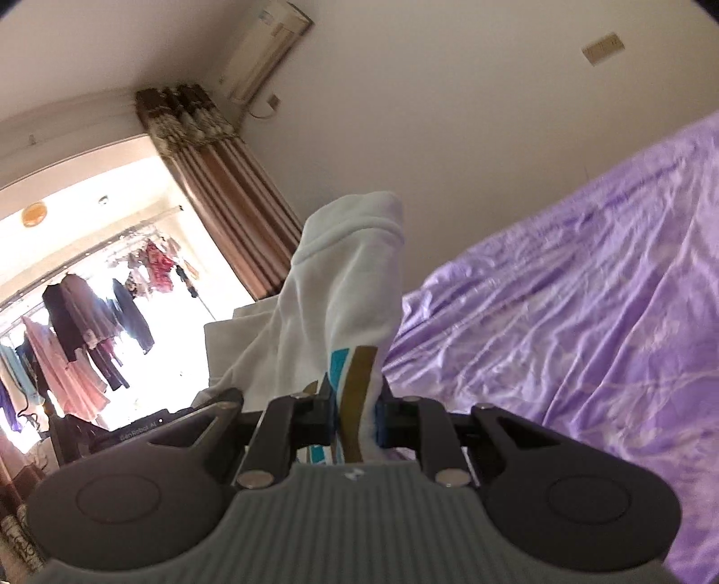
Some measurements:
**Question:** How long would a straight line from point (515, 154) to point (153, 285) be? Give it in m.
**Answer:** 2.45

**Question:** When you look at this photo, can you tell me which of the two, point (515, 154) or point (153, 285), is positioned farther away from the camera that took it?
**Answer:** point (153, 285)

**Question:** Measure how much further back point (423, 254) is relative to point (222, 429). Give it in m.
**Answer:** 1.98

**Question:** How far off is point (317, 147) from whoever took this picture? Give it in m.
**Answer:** 2.05

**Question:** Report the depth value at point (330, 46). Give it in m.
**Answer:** 1.68

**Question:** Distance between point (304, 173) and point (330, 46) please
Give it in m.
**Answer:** 0.91

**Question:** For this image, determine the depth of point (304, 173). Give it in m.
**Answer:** 2.18

